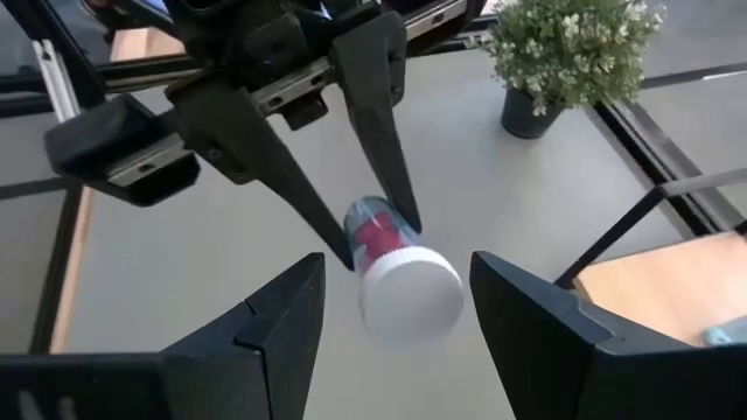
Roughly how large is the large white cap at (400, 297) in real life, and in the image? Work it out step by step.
Physical size ≈ 2.3 cm
Edge pixels: (361, 305), (461, 285)
Size in the image = √((461 - 361)² + (305 - 285)²) = 102 px
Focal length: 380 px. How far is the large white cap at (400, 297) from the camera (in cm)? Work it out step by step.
Depth = focal length × physical size / size in the image = 380 × 2.3 / 102 = 8.6 cm
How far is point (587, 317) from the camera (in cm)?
6.8
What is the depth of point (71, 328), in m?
0.385
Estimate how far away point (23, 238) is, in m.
0.445
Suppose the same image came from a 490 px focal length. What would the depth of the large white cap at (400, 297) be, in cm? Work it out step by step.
Depth = focal length × physical size / size in the image = 490 × 2.3 / 102 = 11.0 cm
